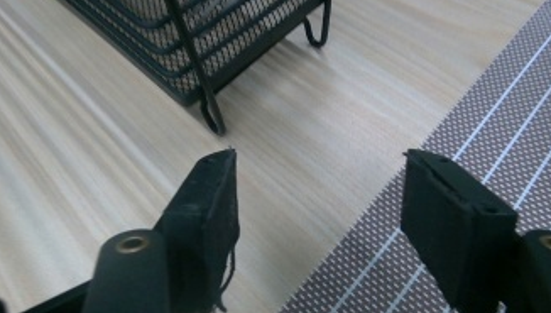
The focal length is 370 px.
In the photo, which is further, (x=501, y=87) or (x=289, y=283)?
(x=501, y=87)

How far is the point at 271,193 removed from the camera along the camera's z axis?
0.14 meters

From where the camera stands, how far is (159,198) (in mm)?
139

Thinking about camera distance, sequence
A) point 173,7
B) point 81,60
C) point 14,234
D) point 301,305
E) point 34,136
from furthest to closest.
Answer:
1. point 81,60
2. point 34,136
3. point 14,234
4. point 301,305
5. point 173,7

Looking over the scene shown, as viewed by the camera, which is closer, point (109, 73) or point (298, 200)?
point (298, 200)

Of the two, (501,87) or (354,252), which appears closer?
(354,252)

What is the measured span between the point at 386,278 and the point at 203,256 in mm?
72

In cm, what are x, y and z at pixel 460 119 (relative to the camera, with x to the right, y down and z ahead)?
(7.4, -1.5, 14.4)

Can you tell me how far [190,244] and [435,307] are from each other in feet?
0.28

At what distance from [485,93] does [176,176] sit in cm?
13.0

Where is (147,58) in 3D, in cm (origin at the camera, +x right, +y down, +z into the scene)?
(-4.0, -3.1, 11.8)

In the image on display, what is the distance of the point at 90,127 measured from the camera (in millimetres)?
159

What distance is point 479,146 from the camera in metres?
0.14

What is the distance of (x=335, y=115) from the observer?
15.0 centimetres

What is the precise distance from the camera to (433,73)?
0.16m

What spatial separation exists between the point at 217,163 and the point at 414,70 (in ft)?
0.36

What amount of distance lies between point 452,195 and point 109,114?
14.2cm

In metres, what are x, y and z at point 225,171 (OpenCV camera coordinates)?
(-0.012, 0.004, 0.087)

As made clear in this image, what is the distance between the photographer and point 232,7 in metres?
0.12

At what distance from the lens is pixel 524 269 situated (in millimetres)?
59

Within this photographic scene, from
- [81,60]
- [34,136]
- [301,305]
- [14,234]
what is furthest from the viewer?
[81,60]

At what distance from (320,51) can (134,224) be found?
0.11 meters

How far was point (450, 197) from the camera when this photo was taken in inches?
2.85
